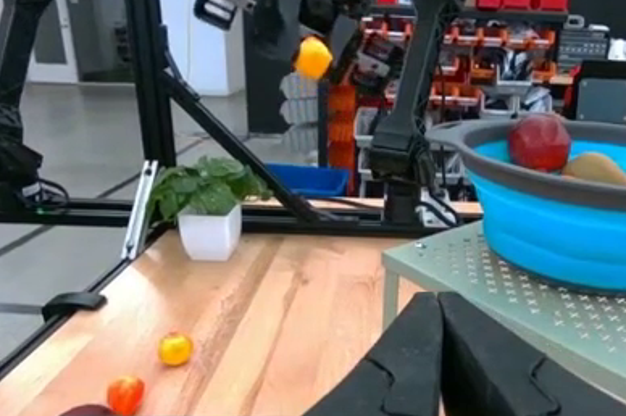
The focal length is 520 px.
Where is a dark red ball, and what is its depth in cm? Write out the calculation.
Location: (539, 139)
Endpoints: (509, 142), (570, 142)
Size in pixels = 570 − 509 = 61 px
Real size ≈ 4.6 cm
Distance from the camera = focal length × real size / size in pixels = 520 × 4.6 / 61 = 39.2 cm
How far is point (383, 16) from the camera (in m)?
2.27
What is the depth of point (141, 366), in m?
0.49
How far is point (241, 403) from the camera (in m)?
0.45
